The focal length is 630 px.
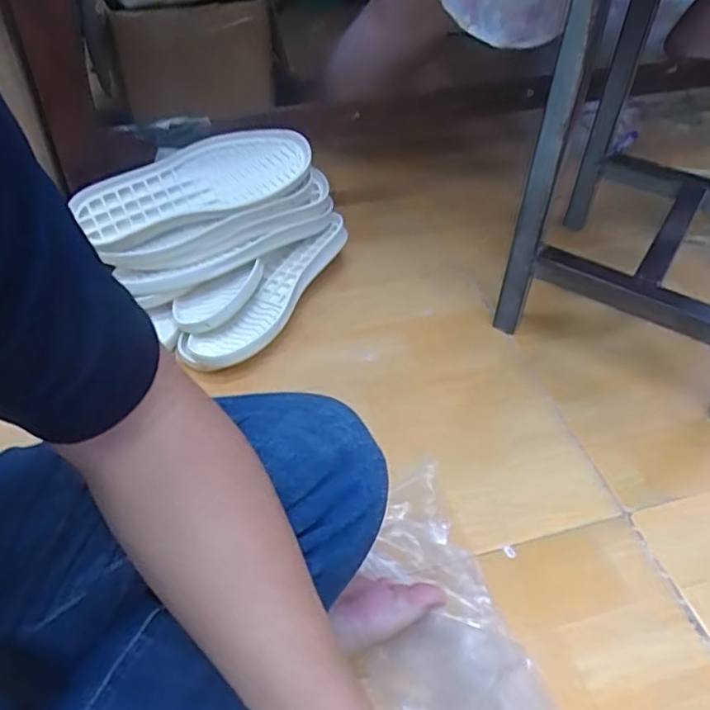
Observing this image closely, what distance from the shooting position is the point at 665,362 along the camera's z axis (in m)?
0.762

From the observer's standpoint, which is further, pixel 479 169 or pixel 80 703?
pixel 479 169

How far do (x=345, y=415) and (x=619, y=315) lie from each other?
0.500 metres

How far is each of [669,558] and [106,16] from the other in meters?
0.926

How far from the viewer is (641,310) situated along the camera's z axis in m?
0.674

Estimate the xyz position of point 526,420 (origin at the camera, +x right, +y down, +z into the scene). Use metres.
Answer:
(0.192, 0.074, 0.712)

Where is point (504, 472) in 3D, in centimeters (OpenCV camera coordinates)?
(15.9, 12.5, 67.3)

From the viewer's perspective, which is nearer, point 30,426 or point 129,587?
point 30,426

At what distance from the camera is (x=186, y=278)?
76.8 centimetres

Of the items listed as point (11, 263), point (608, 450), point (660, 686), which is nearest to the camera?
point (11, 263)

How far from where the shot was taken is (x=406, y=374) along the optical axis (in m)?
0.758

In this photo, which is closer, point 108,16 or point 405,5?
point 405,5

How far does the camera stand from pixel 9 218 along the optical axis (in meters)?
0.237

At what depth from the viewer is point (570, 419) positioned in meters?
0.708

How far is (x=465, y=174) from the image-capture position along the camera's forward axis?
1.107 metres

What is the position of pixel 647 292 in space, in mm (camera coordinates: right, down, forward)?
(305, -65, 661)

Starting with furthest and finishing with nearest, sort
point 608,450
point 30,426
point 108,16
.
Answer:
point 108,16, point 608,450, point 30,426

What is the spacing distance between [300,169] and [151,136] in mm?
185

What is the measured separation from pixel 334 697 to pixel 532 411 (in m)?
0.472

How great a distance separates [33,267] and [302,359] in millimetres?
528

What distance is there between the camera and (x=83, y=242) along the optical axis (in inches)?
11.49

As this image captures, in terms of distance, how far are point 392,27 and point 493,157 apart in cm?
42.5

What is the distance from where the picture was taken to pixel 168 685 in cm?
38.0
